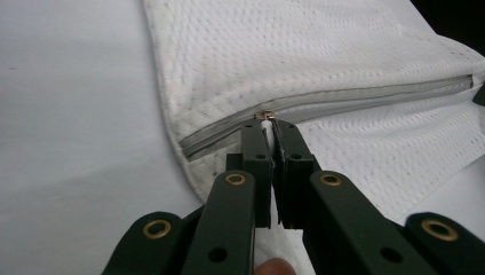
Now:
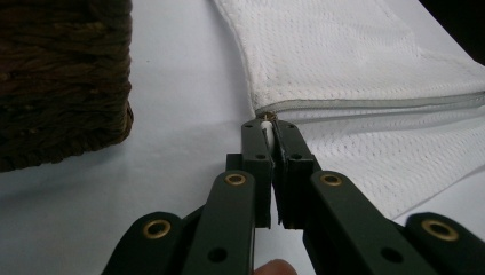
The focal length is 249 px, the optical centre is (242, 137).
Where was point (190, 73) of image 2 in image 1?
[86, 84]
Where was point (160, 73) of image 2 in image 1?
[33, 86]
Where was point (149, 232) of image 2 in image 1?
on the gripper
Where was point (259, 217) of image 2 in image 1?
on the gripper
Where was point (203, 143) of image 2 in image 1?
[93, 190]
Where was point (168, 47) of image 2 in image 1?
[53, 45]
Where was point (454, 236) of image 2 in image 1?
on the gripper
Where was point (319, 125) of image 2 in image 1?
hidden
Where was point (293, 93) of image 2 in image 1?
[235, 105]
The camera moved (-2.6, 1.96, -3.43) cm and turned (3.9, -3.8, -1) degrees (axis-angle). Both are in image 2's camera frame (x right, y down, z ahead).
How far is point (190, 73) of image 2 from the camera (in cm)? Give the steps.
Match in image 1: (86, 84)
Lens distortion: small
Corrected for the turn = (86, 84) rotated by (-3.9, 3.8, 1) degrees = (111, 101)
Disparity in x = 111 − 190 = -79 px
Pixels from centre = 111 − 242 = -131 px
Depth = (focal length × move right − pixels from centre × move ahead) ÷ disparity = (249 × (-2.6) − (-131) × (-3.43)) ÷ (-79) = (-647.4 − 449.33) ÷ (-79) = -1096.73 ÷ (-79) = 13.9 cm
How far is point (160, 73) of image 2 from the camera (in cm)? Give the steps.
Match in image 1: (33, 86)
Lens distortion: small
Corrected for the turn = (33, 86) rotated by (-3.9, 3.8, 1) degrees = (63, 102)
Disparity in x = 63 − 160 = -97 px
Pixels from centre = 63 − 242 = -179 px
Depth = (focal length × move right − pixels from centre × move ahead) ÷ disparity = (249 × (-2.6) − (-179) × (-3.43)) ÷ (-97) = (-647.4 − 613.97) ÷ (-97) = -1261.37 ÷ (-97) = 13.0 cm
